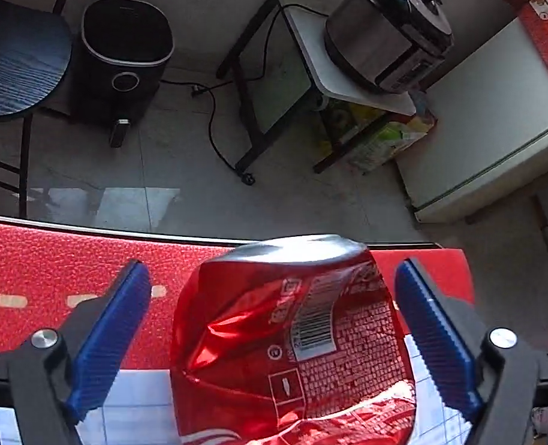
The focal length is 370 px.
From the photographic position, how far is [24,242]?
11.8 cm

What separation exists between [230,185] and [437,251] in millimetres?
872

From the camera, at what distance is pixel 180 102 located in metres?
1.08

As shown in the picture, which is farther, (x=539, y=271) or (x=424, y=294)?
(x=539, y=271)

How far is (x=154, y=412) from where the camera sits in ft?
0.40

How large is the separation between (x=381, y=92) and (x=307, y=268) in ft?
2.81

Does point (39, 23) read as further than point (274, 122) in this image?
No

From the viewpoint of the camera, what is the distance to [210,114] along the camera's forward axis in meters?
1.12

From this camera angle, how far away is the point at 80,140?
86.3 centimetres

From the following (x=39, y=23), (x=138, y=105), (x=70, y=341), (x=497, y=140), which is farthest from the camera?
(x=497, y=140)

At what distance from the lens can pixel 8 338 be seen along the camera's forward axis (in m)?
0.10

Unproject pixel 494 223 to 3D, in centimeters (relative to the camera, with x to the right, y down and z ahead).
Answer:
(135.7, 4.8, 199.9)

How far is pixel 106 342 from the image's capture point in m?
0.08

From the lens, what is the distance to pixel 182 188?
989mm

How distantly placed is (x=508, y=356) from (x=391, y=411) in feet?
0.23

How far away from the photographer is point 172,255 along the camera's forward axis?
0.15 metres

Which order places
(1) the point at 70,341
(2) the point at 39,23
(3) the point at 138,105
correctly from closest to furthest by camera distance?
(1) the point at 70,341
(2) the point at 39,23
(3) the point at 138,105

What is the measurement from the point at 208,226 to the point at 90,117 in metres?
0.43

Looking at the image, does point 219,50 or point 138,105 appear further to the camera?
point 219,50

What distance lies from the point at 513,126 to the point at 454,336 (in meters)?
1.33

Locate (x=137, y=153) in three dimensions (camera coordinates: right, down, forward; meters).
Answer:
(-0.374, -0.179, 0.945)

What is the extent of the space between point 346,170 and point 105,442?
134.9 cm

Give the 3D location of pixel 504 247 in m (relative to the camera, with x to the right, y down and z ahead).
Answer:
(1.426, 0.206, 1.980)
